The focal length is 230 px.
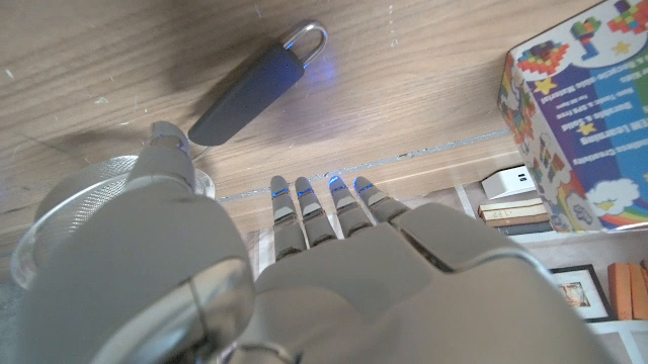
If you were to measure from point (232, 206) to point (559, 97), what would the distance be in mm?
395

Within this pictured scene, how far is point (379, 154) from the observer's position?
0.300m

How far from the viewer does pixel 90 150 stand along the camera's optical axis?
0.615 ft

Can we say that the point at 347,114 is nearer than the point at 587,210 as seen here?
No

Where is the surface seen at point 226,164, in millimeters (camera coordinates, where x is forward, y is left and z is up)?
(251, 102, 23)

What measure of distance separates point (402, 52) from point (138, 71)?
16.6cm

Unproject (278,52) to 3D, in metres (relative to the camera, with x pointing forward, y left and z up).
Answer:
(0.129, 0.023, 0.071)

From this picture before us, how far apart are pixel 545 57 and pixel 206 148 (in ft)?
0.900

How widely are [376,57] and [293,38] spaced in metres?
0.059

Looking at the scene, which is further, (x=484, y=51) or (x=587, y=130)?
(x=484, y=51)

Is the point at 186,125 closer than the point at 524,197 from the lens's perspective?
Yes

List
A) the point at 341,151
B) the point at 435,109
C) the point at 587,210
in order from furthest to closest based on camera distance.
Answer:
1. the point at 341,151
2. the point at 435,109
3. the point at 587,210

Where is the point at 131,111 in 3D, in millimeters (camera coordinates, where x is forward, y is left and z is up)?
(158, 131, 49)

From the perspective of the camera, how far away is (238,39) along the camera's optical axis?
4.98 inches

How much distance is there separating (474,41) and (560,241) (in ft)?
1.848

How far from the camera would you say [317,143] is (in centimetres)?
24.4

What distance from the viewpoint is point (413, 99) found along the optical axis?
206mm

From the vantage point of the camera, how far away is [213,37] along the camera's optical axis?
123 millimetres

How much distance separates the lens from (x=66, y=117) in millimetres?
153

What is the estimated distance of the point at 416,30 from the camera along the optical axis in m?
0.142

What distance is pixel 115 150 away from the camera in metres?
0.194

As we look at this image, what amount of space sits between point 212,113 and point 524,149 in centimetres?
26.5

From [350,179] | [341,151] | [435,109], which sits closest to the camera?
[435,109]
